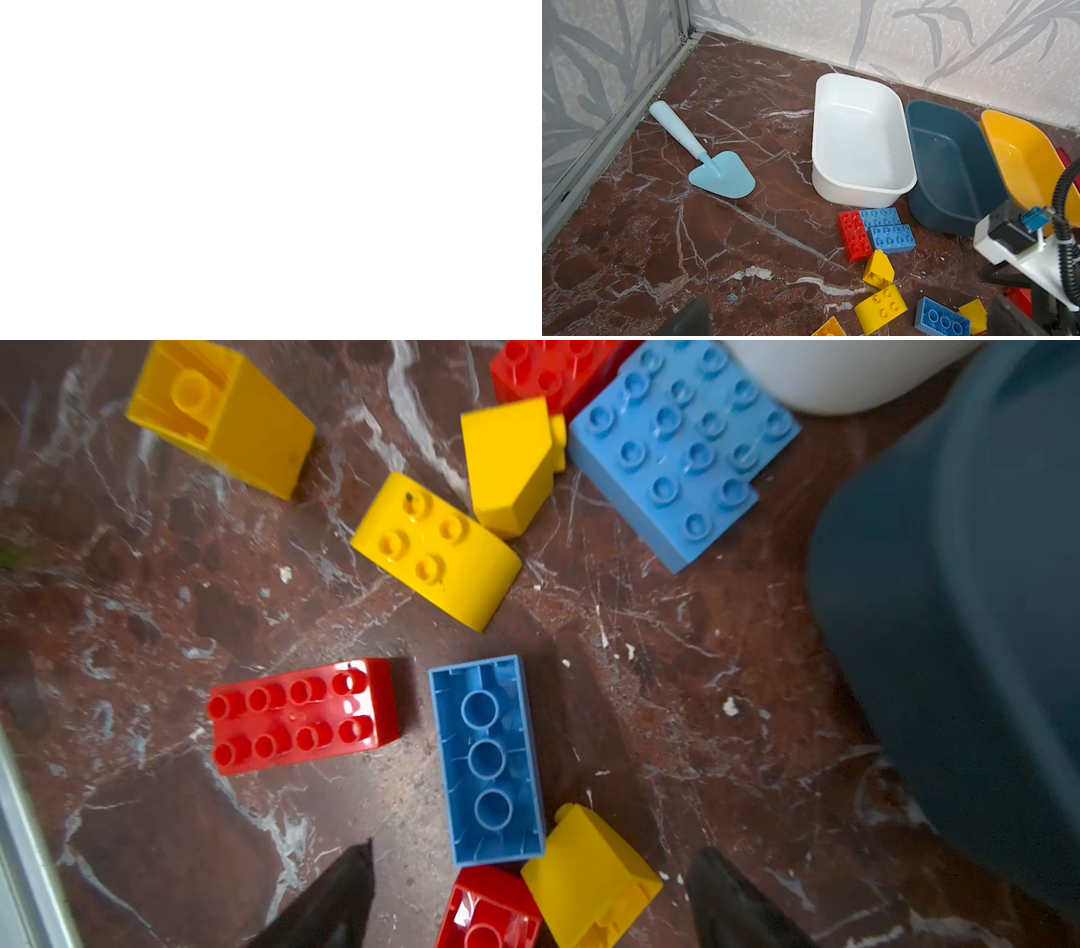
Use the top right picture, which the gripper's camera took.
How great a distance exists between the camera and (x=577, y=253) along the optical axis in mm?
345

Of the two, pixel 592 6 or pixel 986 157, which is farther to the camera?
pixel 986 157

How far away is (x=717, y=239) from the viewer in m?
0.375

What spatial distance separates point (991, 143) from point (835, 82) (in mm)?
310

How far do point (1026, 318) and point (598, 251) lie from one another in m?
0.404

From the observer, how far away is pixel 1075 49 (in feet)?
1.916

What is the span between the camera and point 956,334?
327 mm

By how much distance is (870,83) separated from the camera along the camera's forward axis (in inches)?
20.86

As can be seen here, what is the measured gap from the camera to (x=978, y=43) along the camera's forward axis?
61.1 cm

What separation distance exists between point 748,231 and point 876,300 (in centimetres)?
18.3

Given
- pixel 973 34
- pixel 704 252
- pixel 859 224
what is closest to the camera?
pixel 704 252

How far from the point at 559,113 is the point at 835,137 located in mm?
390

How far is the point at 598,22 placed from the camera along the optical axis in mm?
451

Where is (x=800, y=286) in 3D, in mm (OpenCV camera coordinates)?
(-10, 136, 355)

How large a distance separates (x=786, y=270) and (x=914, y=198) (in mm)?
208

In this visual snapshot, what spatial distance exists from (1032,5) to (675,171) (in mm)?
754

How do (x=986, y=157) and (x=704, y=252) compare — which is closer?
(x=704, y=252)

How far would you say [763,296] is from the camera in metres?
0.344

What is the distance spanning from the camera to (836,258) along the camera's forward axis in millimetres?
384

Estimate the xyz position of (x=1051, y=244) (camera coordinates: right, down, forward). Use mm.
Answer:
(206, 62, 217)

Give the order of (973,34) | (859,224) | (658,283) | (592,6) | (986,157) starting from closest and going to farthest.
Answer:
(658,283) → (859,224) → (592,6) → (986,157) → (973,34)

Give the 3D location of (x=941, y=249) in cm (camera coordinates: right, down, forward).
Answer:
(20.3, 11.8, 41.6)

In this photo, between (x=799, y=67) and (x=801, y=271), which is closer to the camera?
(x=801, y=271)
